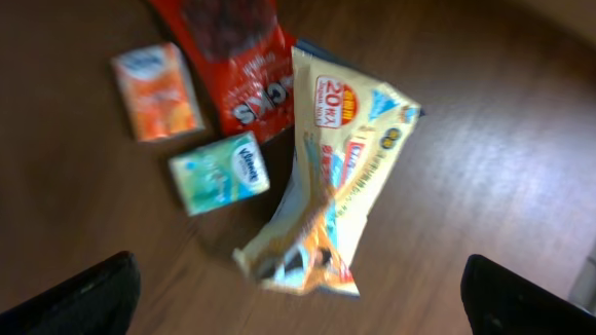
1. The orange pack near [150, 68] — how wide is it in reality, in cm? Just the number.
5.6
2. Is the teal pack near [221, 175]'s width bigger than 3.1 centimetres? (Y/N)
Y
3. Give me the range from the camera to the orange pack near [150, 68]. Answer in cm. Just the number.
28.3
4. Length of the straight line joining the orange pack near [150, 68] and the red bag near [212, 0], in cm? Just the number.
8.4
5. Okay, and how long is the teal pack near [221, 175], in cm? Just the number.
8.0
